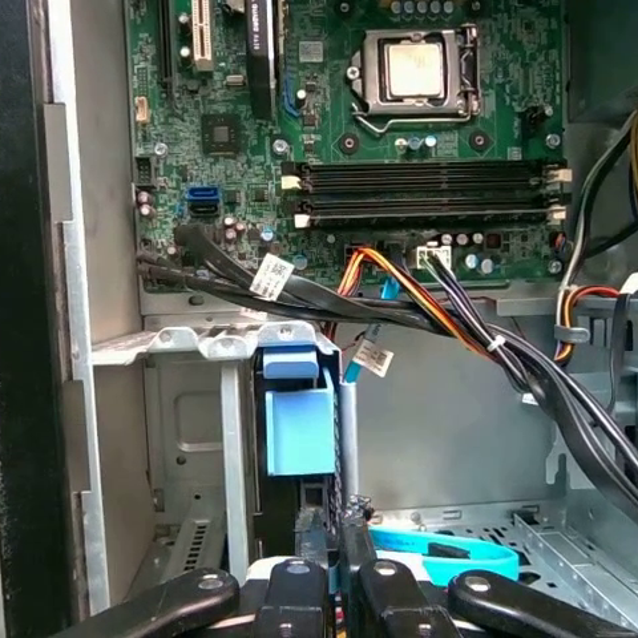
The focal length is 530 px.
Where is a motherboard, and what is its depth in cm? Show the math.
Location: (309, 129)
Edge pixels: (133, 143), (562, 143)
Apparent span = 562 - 133 = 429 px
Real span ≈ 24.3 cm
Depth = focal length × real span / apparent span = 530 × 24.3 / 429 = 30.0 cm
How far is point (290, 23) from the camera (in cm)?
29.0
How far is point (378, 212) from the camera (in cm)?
28.5
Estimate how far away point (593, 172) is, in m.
0.30
